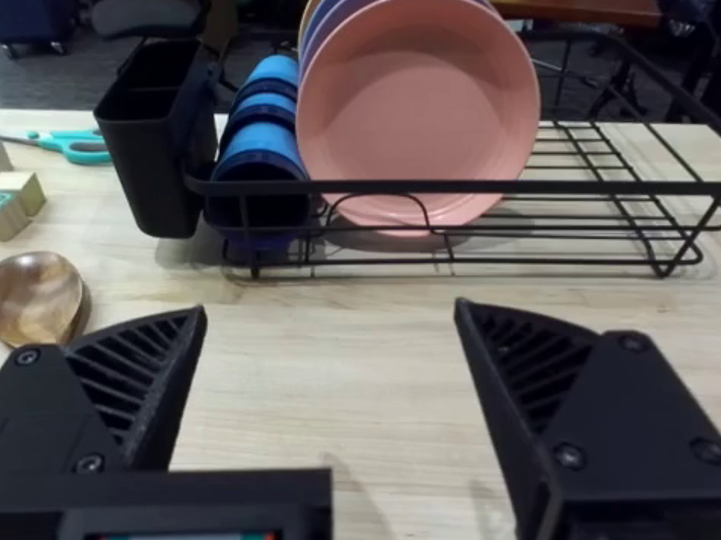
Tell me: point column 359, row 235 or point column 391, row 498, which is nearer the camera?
point column 391, row 498

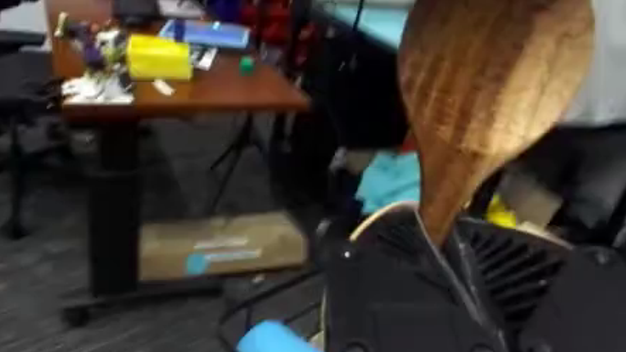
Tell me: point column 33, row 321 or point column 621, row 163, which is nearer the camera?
point column 33, row 321

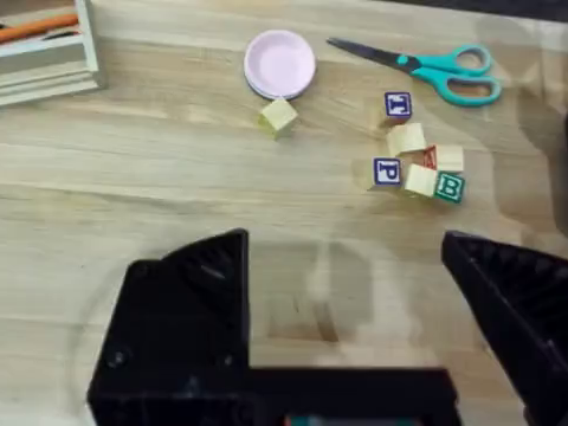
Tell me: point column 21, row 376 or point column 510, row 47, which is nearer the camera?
point column 21, row 376

